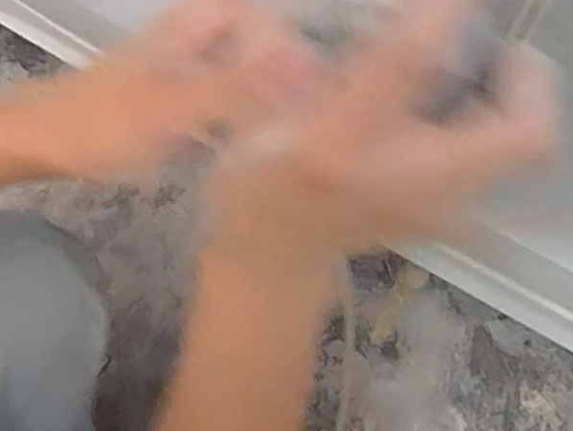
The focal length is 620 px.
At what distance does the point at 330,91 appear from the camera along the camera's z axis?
0.617ft

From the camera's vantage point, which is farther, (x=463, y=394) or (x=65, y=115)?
(x=463, y=394)

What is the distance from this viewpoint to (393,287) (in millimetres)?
747

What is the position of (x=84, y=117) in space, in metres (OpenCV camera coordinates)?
(-0.073, -0.037, 0.236)

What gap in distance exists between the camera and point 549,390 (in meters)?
0.684

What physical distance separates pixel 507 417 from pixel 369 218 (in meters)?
0.565

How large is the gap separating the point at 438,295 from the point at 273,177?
0.571 meters

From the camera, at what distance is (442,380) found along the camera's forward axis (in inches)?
27.54

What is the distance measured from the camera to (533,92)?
0.186m

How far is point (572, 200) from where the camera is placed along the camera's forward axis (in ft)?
1.063

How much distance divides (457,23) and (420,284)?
58.9 centimetres

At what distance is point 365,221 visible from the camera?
0.207m

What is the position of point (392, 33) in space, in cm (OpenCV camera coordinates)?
(3.4, -5.6, 18.4)

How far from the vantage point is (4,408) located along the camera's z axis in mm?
373

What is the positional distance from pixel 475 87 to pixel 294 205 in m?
0.072

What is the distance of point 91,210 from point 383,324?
1.300 ft

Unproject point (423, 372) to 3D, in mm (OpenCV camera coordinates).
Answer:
(161, 178, 706)

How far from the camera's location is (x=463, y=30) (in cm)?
18.5

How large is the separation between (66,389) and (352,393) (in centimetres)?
38.6
